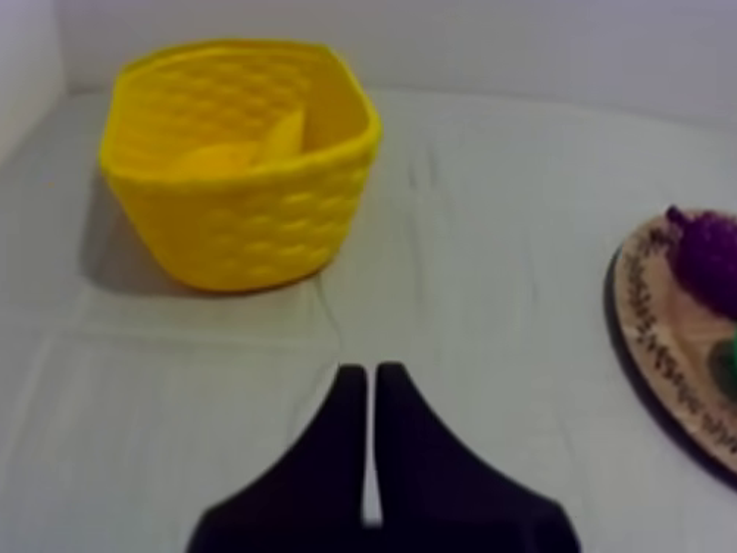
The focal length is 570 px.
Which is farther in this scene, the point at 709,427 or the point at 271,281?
the point at 271,281

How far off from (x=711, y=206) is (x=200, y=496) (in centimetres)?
57.0

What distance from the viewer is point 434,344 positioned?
0.398 metres

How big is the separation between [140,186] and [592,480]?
0.332 metres

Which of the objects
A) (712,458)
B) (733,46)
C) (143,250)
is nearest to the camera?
(712,458)

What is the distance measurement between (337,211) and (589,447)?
238 millimetres

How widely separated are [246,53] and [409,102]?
0.861ft

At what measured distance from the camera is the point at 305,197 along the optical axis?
37.7 centimetres

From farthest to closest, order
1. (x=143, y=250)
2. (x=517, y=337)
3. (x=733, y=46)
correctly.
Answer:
1. (x=733, y=46)
2. (x=143, y=250)
3. (x=517, y=337)

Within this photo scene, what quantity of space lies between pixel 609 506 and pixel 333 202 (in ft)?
0.889

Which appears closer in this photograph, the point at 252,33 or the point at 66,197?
the point at 66,197

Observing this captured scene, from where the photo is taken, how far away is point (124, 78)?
1.483 feet

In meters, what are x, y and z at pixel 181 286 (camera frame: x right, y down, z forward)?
(-0.150, 0.008, 0.443)

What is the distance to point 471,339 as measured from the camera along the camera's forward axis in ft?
1.315

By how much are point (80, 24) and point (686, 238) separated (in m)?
0.780

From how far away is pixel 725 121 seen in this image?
707 millimetres

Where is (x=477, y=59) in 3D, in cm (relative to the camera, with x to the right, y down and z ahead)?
(14.2, -28.2, 69.4)

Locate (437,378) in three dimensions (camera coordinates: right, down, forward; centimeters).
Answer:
(4.6, 6.8, 37.5)

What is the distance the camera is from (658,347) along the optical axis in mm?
380

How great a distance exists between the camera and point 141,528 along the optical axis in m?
0.283

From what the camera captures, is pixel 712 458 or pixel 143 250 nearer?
pixel 712 458

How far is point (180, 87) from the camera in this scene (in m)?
0.509

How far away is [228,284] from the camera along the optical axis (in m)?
0.418
